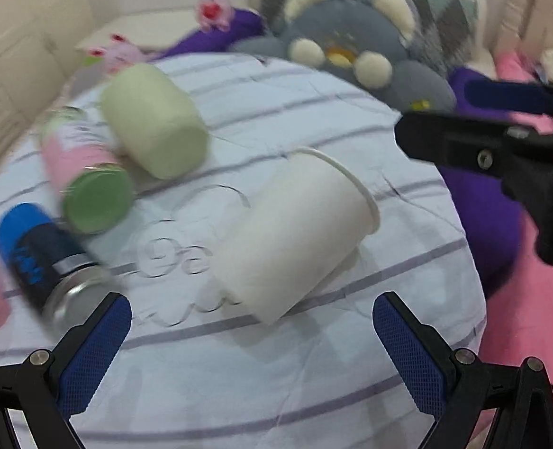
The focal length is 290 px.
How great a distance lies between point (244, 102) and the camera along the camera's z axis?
0.929 ft

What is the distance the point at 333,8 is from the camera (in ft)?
1.927

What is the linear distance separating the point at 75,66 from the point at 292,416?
2.169 metres

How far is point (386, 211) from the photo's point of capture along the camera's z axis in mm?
209

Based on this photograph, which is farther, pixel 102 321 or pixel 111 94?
pixel 111 94

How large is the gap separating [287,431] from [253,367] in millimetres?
46

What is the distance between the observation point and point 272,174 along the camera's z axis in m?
0.233

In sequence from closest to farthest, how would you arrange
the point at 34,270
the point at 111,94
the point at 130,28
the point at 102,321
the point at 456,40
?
1. the point at 102,321
2. the point at 34,270
3. the point at 111,94
4. the point at 456,40
5. the point at 130,28

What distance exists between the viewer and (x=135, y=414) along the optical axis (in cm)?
14.3

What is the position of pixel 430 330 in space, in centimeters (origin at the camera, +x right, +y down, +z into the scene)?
(5.2, 3.5, 8.3)

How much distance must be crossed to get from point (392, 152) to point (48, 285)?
0.909 ft

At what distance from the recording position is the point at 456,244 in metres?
0.192

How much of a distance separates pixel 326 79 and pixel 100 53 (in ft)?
1.659

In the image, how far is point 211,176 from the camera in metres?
0.236

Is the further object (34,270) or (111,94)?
(111,94)

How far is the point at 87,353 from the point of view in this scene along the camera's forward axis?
0.070 metres

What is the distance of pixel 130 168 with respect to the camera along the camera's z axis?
246mm

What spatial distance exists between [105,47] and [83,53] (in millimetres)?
1032

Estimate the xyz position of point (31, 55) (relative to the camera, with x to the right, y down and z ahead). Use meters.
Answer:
(-1.452, -1.011, 1.057)

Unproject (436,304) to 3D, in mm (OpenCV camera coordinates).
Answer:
(108, 54, 170)

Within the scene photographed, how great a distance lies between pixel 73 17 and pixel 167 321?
209.6 centimetres

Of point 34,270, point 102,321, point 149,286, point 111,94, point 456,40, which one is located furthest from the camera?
point 456,40
